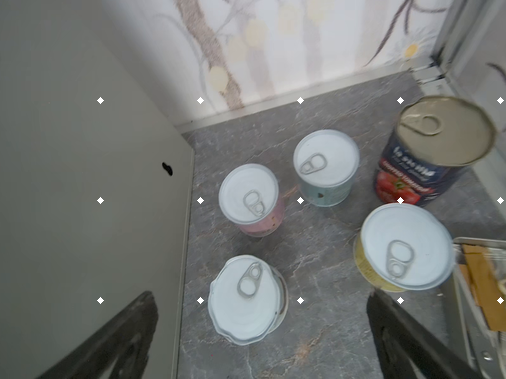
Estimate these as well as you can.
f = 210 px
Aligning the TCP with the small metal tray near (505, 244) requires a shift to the right.
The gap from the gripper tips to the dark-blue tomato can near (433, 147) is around 19.4 cm.
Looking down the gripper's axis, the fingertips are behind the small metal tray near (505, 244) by 10.5 cm.
